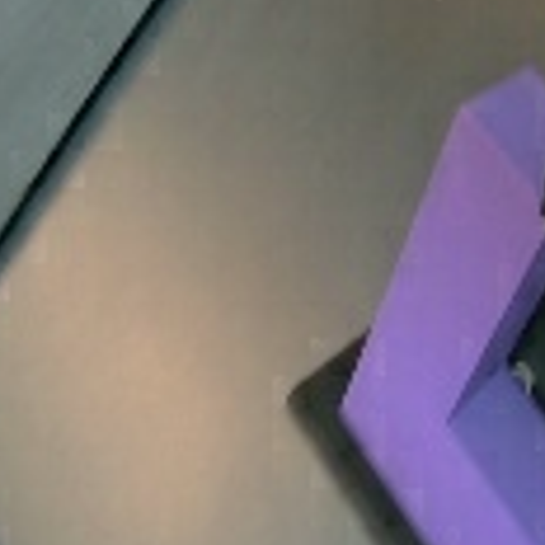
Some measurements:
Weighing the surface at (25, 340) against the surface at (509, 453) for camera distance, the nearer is the surface at (509, 453).
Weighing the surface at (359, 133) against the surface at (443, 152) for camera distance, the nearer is the surface at (443, 152).
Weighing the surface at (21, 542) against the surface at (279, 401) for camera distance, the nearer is the surface at (279, 401).
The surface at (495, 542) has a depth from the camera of 199 mm.
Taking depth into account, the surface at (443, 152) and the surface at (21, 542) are 239 mm apart.
